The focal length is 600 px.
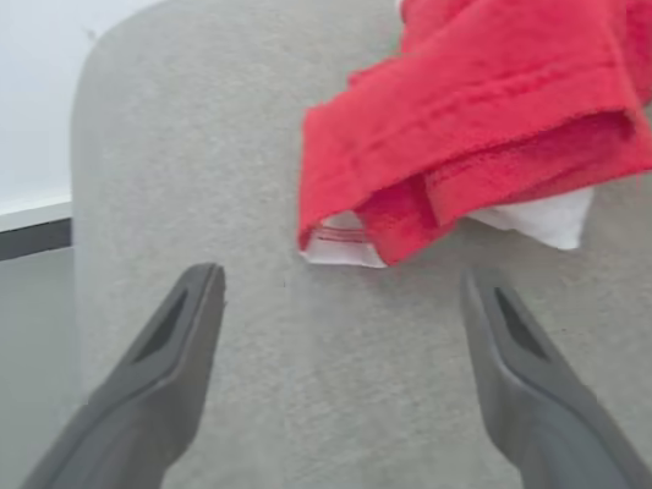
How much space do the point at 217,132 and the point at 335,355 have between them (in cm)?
13.9

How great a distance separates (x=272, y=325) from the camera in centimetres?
21.6

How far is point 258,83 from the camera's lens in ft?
1.029

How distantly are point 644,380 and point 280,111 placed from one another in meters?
0.199

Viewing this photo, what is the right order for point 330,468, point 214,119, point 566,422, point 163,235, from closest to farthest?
point 566,422, point 330,468, point 163,235, point 214,119

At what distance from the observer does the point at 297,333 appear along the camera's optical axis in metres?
0.211

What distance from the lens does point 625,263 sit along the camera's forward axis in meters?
0.210

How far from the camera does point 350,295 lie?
0.709 feet

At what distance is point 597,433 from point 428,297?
138 millimetres

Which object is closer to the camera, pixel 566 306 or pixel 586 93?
pixel 586 93

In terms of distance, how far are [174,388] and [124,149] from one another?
233 millimetres

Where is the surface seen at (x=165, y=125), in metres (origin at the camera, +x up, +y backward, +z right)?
(0.059, -0.303, -0.079)

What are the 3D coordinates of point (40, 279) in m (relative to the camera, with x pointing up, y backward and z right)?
(-0.041, -0.705, -0.330)

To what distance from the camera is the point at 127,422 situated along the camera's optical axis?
0.076 metres

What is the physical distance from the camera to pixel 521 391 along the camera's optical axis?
7.8cm

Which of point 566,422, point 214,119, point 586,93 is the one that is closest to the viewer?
point 566,422

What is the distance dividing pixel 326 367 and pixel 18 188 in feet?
1.932

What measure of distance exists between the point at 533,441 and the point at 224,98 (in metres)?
0.267

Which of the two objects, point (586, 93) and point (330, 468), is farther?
point (330, 468)

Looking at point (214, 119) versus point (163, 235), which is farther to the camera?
point (214, 119)

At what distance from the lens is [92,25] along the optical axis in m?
0.580

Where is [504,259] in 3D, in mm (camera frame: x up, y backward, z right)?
(-6, -216, 66)

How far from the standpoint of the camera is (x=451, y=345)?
19.3cm
